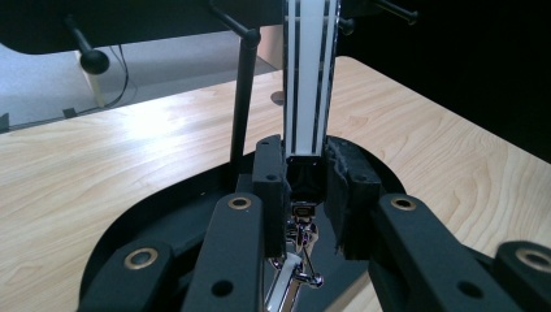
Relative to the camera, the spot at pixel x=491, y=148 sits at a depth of 43.0 cm.
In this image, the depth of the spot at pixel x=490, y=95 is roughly 102.9 cm.
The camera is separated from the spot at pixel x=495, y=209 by 33.0 cm.
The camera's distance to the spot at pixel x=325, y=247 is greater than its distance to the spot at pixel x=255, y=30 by 13.1 cm.
